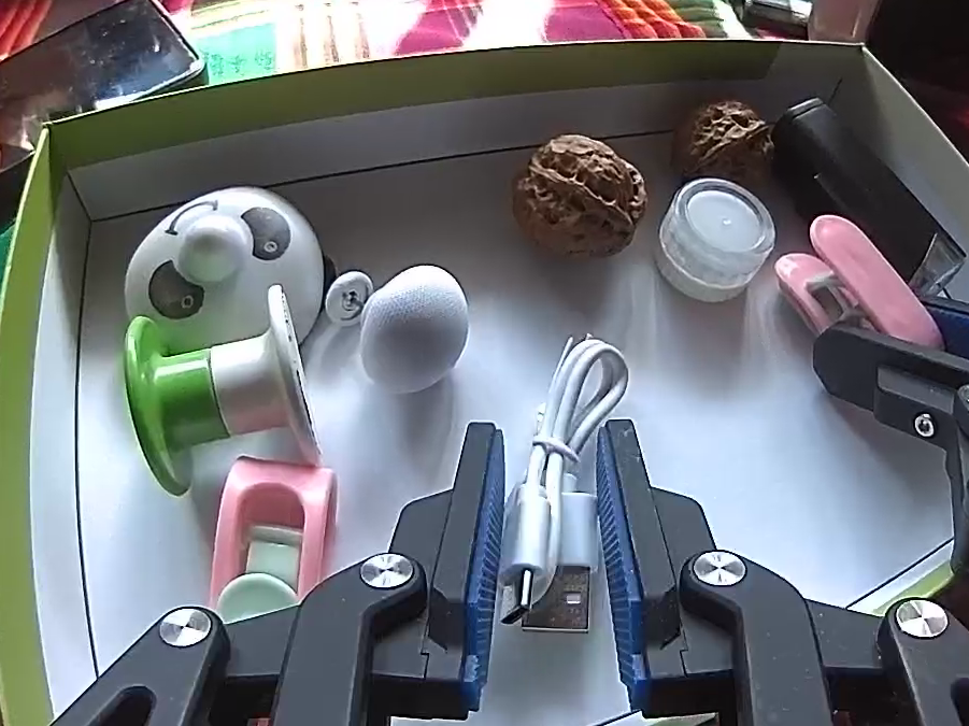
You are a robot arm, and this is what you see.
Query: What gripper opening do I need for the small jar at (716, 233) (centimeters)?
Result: 2.6 cm
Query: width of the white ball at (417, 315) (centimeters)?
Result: 2.1 cm
